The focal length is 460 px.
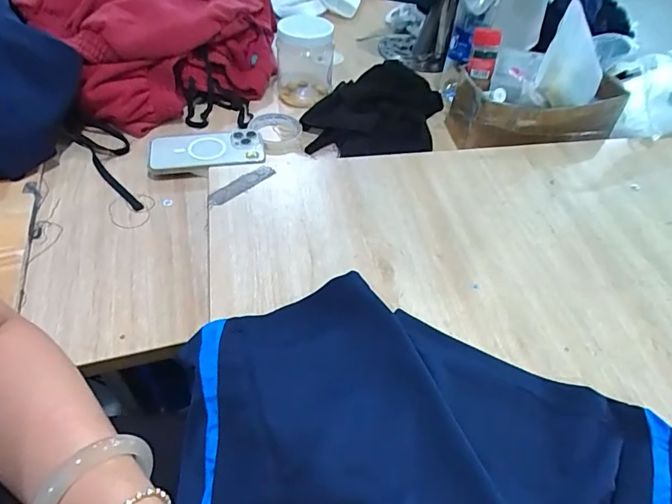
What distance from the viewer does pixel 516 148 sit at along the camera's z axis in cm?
67.7

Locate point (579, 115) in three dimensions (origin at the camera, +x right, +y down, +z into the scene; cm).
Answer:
(36.1, -20.3, 68.6)

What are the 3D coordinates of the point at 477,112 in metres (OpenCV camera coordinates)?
(0.209, -0.207, 0.685)

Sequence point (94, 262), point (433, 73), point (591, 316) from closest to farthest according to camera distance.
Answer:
point (591, 316) < point (94, 262) < point (433, 73)

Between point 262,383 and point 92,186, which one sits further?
point 92,186

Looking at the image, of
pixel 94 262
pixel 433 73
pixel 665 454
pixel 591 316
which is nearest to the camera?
pixel 665 454

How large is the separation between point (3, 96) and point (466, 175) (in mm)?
620

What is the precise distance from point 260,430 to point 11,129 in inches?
20.47

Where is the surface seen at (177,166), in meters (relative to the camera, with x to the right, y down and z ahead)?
(-0.223, -0.120, 0.651)

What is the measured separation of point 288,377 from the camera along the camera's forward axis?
0.40m

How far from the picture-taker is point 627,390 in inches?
16.90

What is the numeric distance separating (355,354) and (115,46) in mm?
596

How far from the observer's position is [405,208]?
586 mm

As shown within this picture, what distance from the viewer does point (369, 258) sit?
528 millimetres

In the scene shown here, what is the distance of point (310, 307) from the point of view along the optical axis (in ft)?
1.51

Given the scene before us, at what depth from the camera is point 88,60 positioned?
0.68m

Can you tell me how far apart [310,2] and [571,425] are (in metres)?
0.99

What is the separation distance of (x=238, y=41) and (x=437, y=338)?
1.954ft

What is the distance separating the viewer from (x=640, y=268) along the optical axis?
53.2cm

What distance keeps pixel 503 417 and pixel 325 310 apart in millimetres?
186

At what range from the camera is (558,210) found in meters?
0.60

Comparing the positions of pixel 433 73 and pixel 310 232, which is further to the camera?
pixel 433 73

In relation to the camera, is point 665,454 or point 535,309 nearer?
point 665,454
